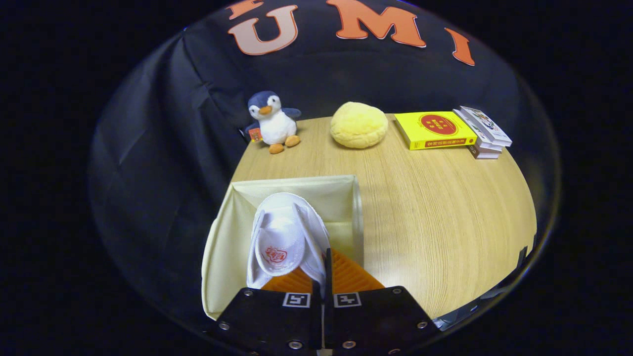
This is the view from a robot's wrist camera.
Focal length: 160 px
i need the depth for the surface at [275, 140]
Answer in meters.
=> 0.459 meters
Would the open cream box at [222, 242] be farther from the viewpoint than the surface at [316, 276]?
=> Yes
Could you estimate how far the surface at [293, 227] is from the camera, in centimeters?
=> 14.8 centimeters
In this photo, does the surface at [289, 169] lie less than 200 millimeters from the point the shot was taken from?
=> No
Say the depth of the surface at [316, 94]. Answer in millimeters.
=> 563 millimeters
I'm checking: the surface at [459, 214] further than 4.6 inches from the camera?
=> Yes
